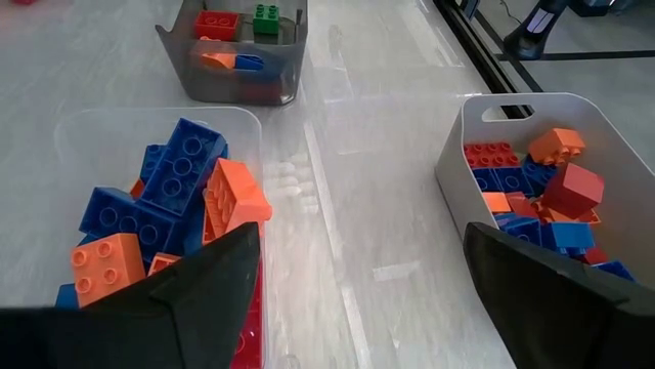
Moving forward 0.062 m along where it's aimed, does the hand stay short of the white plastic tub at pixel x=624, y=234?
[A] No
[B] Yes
B
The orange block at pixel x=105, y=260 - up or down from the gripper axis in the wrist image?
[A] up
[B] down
B
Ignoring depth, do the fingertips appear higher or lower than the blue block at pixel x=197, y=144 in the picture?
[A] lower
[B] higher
A
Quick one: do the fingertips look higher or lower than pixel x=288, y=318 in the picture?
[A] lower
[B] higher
B
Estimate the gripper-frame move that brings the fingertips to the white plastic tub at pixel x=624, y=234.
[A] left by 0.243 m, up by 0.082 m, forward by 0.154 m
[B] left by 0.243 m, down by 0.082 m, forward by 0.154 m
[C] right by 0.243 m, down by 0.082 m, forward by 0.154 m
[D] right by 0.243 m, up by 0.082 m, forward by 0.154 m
C
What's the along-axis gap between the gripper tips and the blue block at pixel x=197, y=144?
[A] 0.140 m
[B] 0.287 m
A
